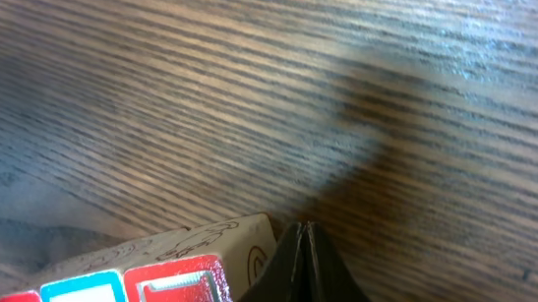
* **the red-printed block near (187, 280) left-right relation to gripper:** Left
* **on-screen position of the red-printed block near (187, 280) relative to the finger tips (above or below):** Below
